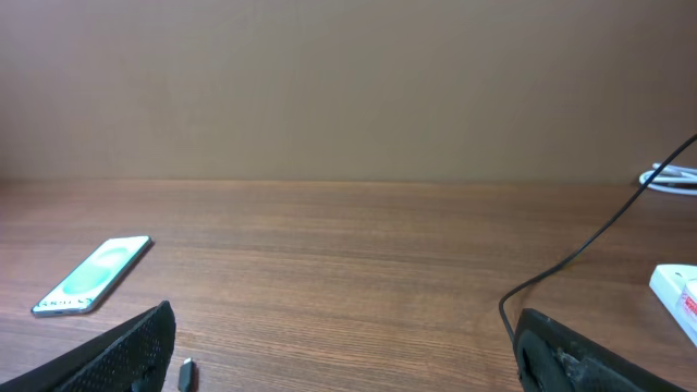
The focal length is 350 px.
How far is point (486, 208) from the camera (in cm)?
51.1
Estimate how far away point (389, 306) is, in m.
0.351
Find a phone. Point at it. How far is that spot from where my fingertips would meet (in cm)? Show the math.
Where the fingertips would meet: pixel (344, 324), depth ≈ 9.5 cm
Phone: pixel (78, 293), depth ≈ 39.9 cm
Forward = object depth - fingertip depth = 39.9 - 9.5 = 30.4 cm
Right of the fingertips ≈ -30.4 cm
Down from the fingertips ≈ 7.8 cm
Distance = sqrt(forward^2 + right^2 + down^2) = sqrt(30.4^2 + (-30.4)^2 + 7.8^2) = 43.7 cm
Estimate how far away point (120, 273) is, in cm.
43.2
